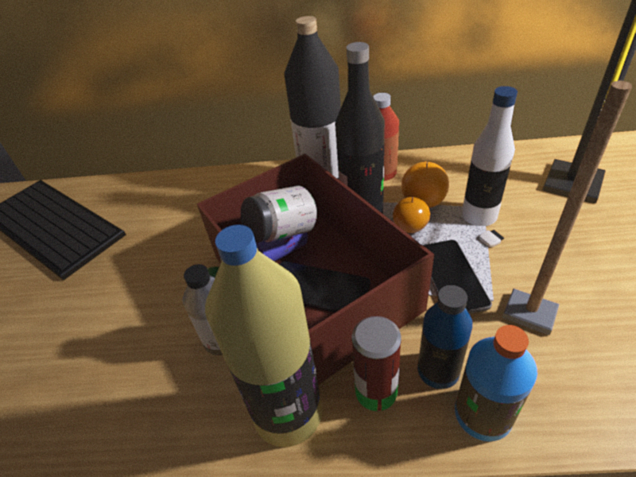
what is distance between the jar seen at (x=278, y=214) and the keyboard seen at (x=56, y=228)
I'd say 19.1 inches.
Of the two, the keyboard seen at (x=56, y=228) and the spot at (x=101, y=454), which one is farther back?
The keyboard seen at (x=56, y=228), by depth.
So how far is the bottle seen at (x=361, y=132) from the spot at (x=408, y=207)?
I get 6.1 inches.
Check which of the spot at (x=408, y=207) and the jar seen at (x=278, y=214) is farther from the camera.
The spot at (x=408, y=207).
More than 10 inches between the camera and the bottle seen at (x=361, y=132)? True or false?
True.
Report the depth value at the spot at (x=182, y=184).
Depth: 37.0 inches.
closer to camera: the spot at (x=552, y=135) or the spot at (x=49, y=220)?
The spot at (x=49, y=220) sits closer.
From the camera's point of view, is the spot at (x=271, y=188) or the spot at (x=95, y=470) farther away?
I'd go with the spot at (x=271, y=188).
